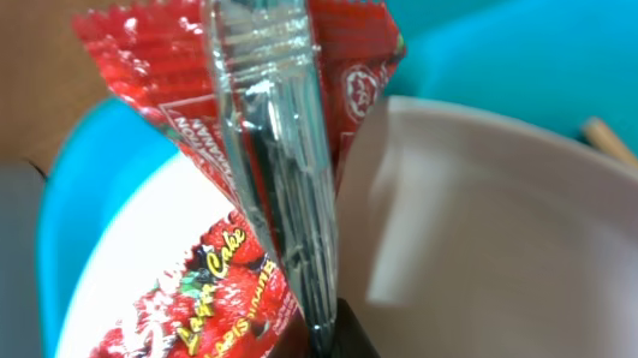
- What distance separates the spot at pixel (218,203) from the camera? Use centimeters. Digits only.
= 11.5
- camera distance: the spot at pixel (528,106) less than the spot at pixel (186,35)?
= no
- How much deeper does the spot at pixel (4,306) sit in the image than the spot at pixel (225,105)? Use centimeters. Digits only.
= 8.1
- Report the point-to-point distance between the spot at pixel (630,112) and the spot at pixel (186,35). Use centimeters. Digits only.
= 8.5
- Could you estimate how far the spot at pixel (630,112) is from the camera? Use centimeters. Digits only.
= 7.6
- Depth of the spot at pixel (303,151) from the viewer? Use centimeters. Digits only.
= 6.5
